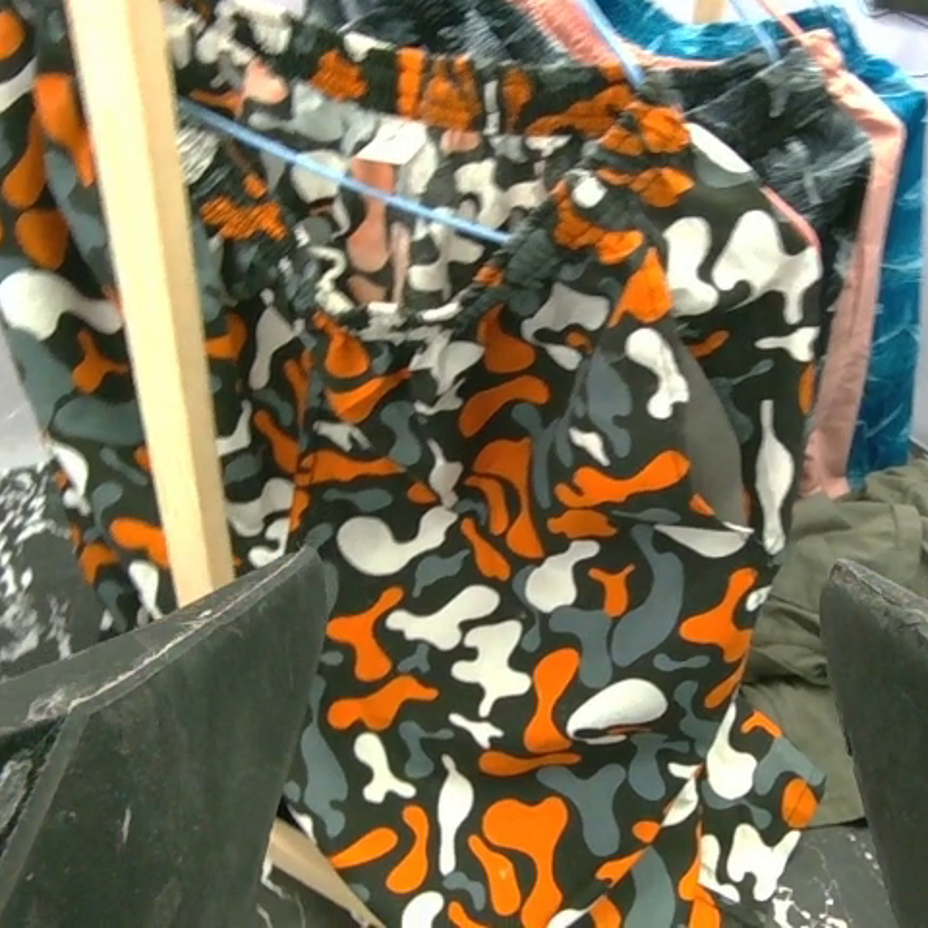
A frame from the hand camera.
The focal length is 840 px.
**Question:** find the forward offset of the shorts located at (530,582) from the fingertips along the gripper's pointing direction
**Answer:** 0.138 metres

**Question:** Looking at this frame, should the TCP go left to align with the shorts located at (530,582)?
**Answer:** Yes

